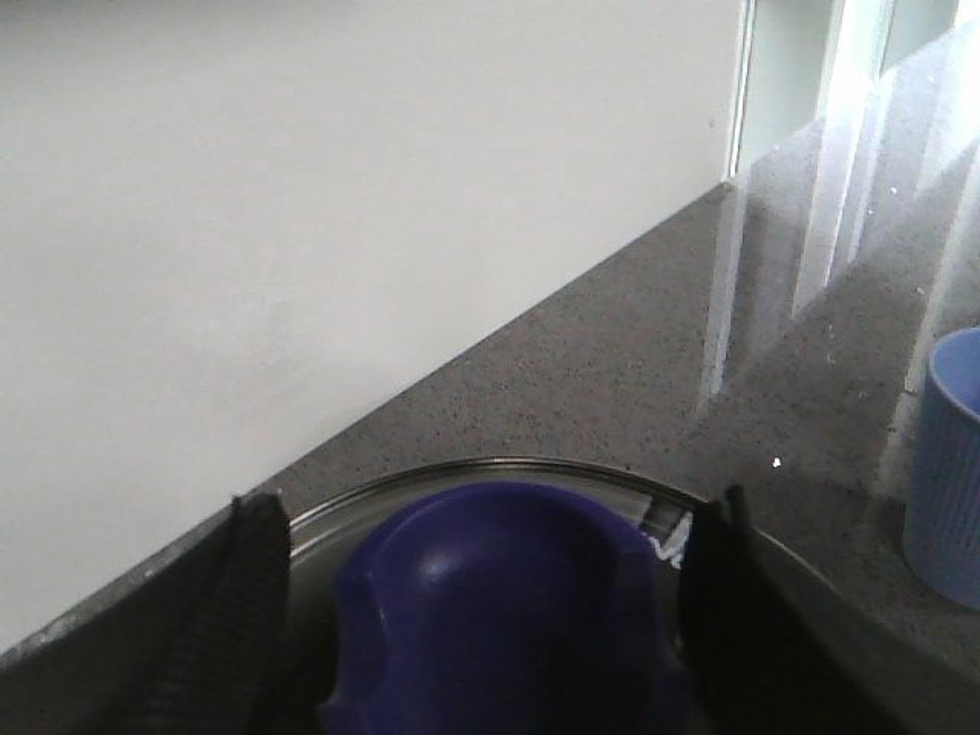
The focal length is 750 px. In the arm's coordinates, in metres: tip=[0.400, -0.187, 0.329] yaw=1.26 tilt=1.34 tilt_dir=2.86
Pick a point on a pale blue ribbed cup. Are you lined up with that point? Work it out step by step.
Pale blue ribbed cup: at (944, 504)
Where the gripper would land, going straight down: (499, 626)
Offset right in the image ≈ 0.178 m
Offset up in the image ≈ 0.149 m
Image right, in the arm's axes = (cos(yaw), sin(yaw)) = (cos(1.26), sin(1.26)) = (0.306, 0.952)
Image up, in the arm's axes = (-sin(yaw), cos(yaw)) = (-0.952, 0.306)
Move = offset right × image right + offset up × image up = 0.178 × (0.306, 0.952) + 0.149 × (-0.952, 0.306) = (-0.087, 0.215) m
New position = tip + move = (0.400, -0.187) + (-0.087, 0.215) = (0.313, 0.028) m
Length of the move = √((-0.087)² + 0.215²) = 0.232 m
Lined up (within 0.02 m)? 0.232 ≥ 0.02, so no
